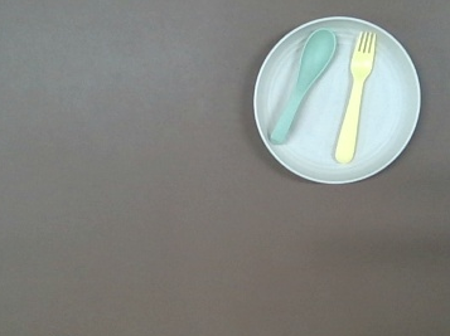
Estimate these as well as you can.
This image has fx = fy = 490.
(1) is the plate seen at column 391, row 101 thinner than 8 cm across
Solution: No.
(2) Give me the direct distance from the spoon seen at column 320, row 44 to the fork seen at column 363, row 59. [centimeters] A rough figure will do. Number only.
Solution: 6
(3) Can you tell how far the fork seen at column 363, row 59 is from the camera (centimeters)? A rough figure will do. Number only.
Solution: 59
